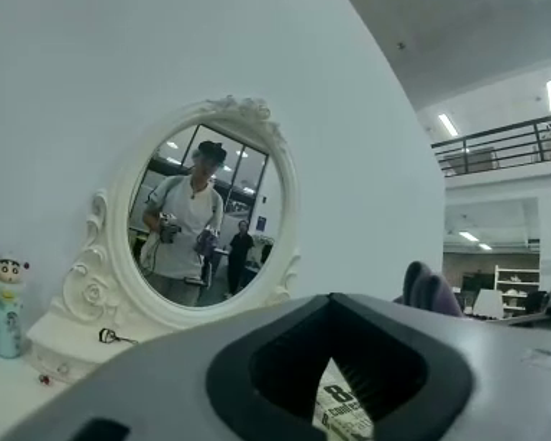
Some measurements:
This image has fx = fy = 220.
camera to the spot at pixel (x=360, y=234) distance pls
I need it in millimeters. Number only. 931
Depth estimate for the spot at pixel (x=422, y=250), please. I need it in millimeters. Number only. 1268
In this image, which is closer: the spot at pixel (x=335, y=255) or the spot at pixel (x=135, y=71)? spot at pixel (x=135, y=71)
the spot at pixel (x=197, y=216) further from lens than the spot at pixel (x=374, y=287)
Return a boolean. False
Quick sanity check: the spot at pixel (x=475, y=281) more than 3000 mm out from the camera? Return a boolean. True
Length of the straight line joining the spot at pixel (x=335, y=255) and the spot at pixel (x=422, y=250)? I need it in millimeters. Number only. 858
